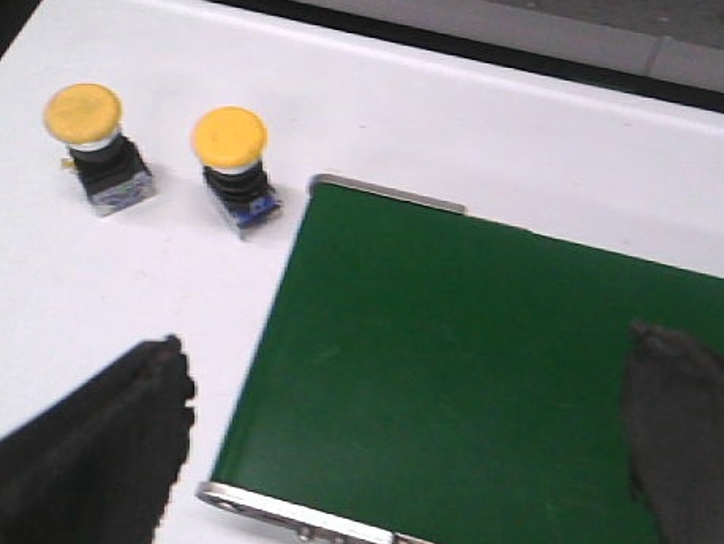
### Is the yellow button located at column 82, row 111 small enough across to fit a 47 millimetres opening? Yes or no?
Yes.

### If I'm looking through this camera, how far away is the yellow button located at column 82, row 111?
Roughly 39.7 centimetres.

